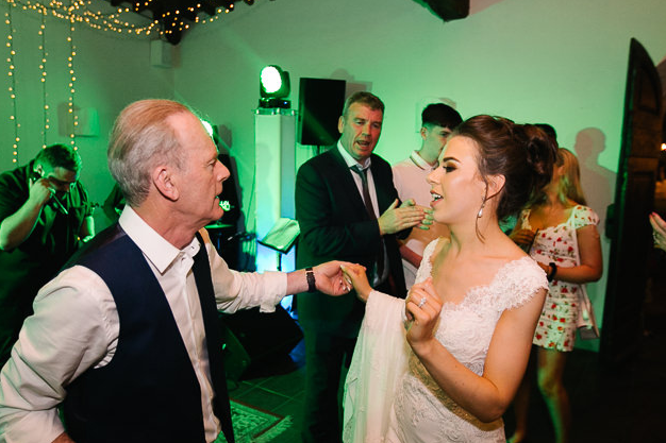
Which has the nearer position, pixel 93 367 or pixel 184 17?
pixel 93 367

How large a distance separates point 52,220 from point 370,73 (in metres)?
4.31

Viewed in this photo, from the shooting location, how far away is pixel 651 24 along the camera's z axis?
4.23 meters

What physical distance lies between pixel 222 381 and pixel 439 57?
497cm

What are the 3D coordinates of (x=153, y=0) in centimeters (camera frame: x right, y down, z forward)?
(-294, -360, 716)

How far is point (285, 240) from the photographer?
14.2 ft

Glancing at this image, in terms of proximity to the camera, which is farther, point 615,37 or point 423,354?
point 615,37

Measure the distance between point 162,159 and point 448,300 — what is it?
108 centimetres

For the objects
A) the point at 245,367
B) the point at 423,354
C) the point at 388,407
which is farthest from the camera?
the point at 245,367

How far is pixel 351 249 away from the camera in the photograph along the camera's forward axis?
2.12 metres

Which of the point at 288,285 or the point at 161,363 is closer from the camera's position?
the point at 161,363

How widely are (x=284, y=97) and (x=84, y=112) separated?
346 centimetres

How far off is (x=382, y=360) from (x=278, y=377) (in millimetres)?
2496

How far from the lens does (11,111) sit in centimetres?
593

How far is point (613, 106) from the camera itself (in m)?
4.43

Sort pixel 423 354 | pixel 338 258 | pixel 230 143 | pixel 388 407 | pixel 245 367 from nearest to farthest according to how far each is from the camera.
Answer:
pixel 423 354, pixel 388 407, pixel 338 258, pixel 245 367, pixel 230 143

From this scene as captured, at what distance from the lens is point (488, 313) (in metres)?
1.40

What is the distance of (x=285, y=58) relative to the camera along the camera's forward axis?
6.69 m

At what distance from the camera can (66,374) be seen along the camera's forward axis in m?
1.09

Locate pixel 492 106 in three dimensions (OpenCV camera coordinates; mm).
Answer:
(1852, -1325, 5064)

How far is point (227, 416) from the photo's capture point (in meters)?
1.47

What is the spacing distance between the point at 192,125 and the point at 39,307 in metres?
0.66

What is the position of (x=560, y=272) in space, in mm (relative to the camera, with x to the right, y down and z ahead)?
(1351, 310, 2546)
